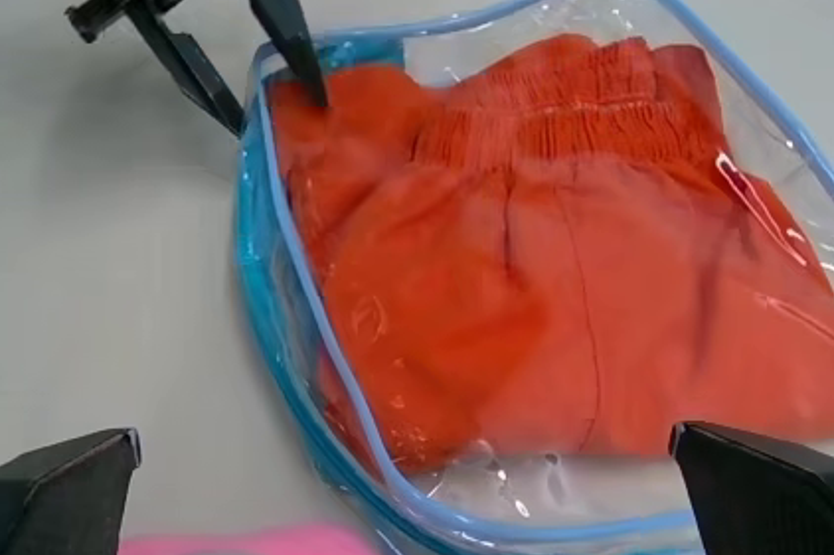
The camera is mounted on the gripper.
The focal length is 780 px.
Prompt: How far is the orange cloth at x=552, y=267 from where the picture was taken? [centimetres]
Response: roughly 25.1 centimetres

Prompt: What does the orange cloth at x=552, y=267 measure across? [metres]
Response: roughly 0.166 metres

